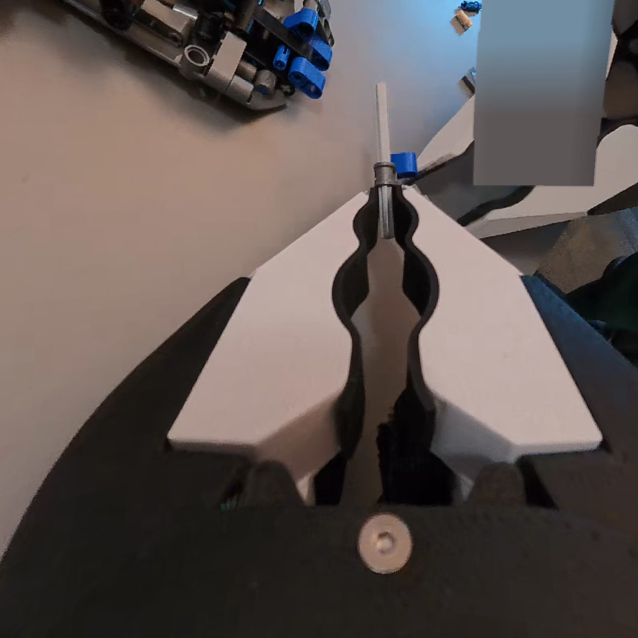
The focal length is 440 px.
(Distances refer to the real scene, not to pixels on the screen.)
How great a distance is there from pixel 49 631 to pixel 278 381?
0.118ft

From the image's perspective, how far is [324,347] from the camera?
81mm

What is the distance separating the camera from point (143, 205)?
0.446ft

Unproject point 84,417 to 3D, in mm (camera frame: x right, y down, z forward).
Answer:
(-54, 21, 123)

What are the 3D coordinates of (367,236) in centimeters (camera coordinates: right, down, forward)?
(1.5, -2.4, 12.4)

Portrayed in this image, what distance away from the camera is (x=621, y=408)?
0.065m

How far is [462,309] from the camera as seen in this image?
84mm

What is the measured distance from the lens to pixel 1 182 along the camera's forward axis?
0.120 metres

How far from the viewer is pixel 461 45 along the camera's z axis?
0.242 meters

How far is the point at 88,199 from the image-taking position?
12.9 centimetres

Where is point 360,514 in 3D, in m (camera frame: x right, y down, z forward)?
(0.006, 0.022, 0.057)

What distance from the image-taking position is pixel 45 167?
125 mm

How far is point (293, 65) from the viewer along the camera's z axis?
0.155m
